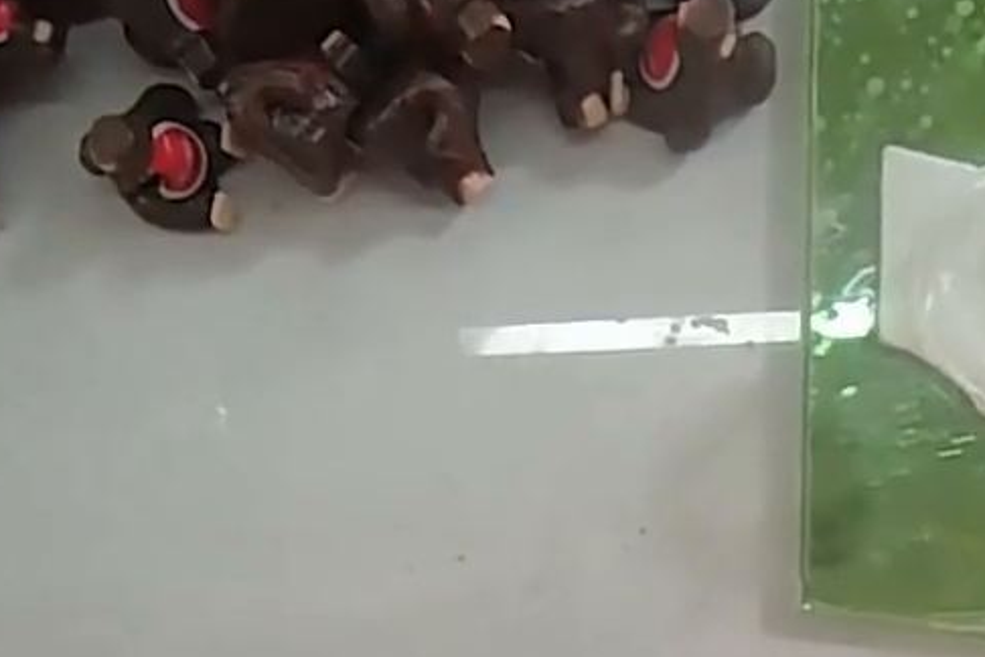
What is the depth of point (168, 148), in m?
0.177
